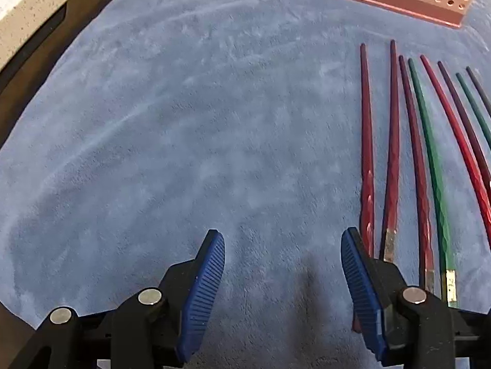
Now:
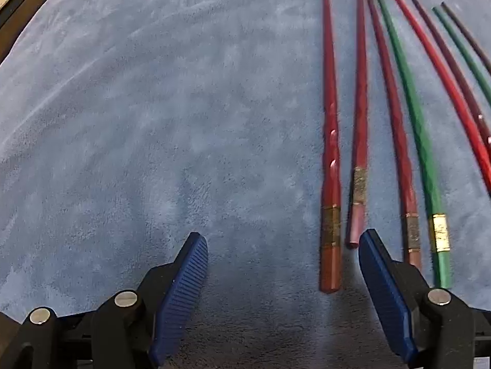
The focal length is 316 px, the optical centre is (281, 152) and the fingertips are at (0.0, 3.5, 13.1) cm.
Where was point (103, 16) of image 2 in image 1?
[152, 55]
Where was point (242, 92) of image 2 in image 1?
[292, 154]
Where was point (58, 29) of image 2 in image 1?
[104, 59]
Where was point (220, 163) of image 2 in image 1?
[273, 219]
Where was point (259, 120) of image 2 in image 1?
[307, 182]
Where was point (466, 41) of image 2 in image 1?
[484, 108]
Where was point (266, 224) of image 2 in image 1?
[312, 275]
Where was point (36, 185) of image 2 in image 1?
[91, 221]
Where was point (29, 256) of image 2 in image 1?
[83, 288]
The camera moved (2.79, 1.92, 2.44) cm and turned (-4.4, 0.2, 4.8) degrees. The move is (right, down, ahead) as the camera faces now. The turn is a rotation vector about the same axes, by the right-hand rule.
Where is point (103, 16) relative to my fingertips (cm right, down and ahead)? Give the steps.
Match in image 1: (152, 55)
Lens distortion: too large to triangulate
Depth ≈ 20.6 cm
Right of the camera ≈ -14.2 cm
Down from the camera ≈ -10.8 cm
Offset = (right, down, depth) - fingertips = (-14.2, -10.8, 20.6) - (0.0, 3.5, 13.1) = (-14.2, -14.3, 7.5) cm
Would closing now pinch that exact spot? no
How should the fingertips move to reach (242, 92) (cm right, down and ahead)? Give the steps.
Match in image 1: (292, 154)
Lens distortion: small
With the camera's turn undone = (292, 154) rotated by (4.4, -0.2, -4.8) degrees = (290, 129)
Parallax in x = 290 - 242 = 48 px
Pixels from centre = 290 - 281 = 9 px
Depth = (focal length × move right - pixels from centre × move ahead) / parallax = (316 × 2.79 - 9 × 2.44) / 48 = (881.64 - 21.96) / 48 = 859.68 / 48 = 17.9 cm
Right of the camera = (x - centre x) × depth / focal length = (242 - 281) × 17.9 / 316 = -2.2 cm
Down from the camera = (y - centre y) × depth / focal length = (92 - 152) × 17.9 / 316 = -3.4 cm
Offset = (right, down, depth) - fingertips = (-2.2, -3.4, 17.9) - (0.0, 3.5, 13.1) = (-2.2, -6.9, 4.8) cm
Would closing now pinch that exact spot? no
